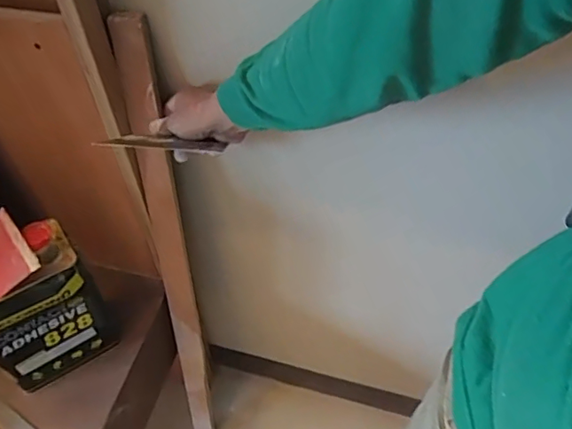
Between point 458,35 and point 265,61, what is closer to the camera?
point 458,35

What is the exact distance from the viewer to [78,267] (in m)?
0.707

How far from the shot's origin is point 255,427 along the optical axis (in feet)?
4.063

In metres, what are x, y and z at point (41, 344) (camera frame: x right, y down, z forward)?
(-0.357, 0.189, 0.759)

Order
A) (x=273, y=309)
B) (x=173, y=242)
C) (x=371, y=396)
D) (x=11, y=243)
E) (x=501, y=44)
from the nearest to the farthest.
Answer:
(x=501, y=44) < (x=11, y=243) < (x=173, y=242) < (x=273, y=309) < (x=371, y=396)

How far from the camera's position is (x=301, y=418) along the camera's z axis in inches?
48.85

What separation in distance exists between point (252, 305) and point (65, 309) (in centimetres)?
41.0

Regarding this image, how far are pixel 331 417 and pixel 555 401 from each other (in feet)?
3.454

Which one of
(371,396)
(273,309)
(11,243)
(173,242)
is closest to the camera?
(11,243)

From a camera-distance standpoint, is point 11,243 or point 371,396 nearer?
point 11,243

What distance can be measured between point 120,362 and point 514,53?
756 millimetres

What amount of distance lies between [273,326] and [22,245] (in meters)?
0.578

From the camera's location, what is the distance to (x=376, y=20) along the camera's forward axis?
353mm

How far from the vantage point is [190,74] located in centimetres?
68.2

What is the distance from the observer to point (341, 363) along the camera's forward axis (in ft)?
3.756

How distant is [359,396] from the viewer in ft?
4.071

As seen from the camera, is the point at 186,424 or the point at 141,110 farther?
the point at 186,424

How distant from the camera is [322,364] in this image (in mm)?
1185

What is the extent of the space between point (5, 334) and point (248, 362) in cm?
68.0

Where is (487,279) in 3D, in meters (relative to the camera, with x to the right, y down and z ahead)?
(0.254, 0.083, 0.686)

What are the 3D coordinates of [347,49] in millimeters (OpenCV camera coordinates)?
(45, -122, 394)

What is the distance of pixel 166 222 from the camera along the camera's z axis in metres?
0.825

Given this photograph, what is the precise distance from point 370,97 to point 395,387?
88.0 centimetres
